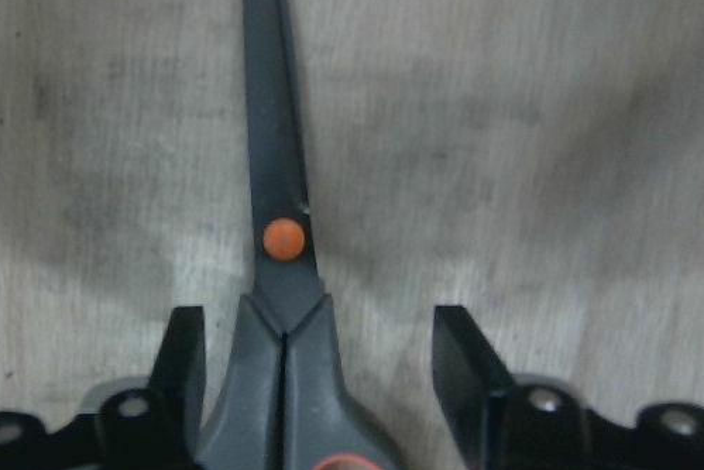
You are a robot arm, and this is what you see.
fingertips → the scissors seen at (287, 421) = 1.3 cm
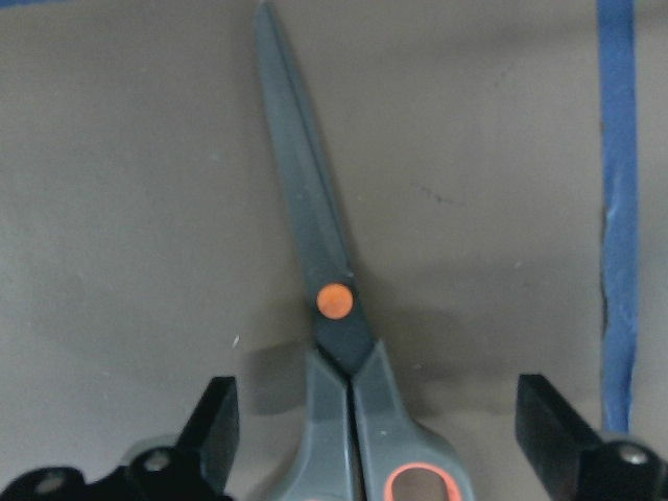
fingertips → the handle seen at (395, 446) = 1.9 cm
